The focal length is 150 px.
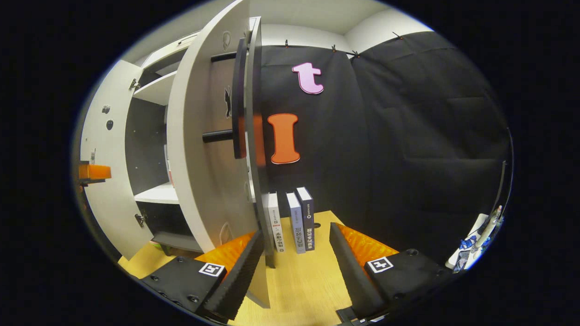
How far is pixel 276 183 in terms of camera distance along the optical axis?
850mm

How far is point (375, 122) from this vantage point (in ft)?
2.714

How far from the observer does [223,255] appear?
0.084 meters

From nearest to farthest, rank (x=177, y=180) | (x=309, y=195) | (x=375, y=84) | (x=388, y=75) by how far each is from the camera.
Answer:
1. (x=177, y=180)
2. (x=309, y=195)
3. (x=388, y=75)
4. (x=375, y=84)

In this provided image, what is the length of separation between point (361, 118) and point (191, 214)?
3.453 feet

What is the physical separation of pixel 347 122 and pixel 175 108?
3.138ft

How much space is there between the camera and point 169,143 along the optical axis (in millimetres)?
77

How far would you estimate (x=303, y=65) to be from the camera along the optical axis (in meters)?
0.805

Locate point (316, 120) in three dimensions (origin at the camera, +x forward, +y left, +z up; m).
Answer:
(0.853, -0.163, 0.296)

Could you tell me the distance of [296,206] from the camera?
1.542 feet

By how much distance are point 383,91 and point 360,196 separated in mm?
838

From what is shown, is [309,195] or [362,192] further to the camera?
[362,192]

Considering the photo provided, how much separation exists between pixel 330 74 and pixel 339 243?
1.099m

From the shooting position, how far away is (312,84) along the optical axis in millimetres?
829

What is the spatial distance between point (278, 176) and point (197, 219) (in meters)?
0.762

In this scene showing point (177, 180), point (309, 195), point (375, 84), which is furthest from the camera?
point (375, 84)

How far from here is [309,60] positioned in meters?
0.809

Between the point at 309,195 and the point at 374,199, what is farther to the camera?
the point at 374,199

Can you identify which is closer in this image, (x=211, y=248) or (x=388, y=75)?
(x=211, y=248)

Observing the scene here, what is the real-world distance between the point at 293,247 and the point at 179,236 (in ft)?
1.584

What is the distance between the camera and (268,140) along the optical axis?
817 mm

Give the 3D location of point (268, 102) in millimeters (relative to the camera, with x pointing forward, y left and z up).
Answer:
(797, 126, 408)

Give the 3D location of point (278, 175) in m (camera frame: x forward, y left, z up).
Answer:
(0.849, 0.064, -0.084)
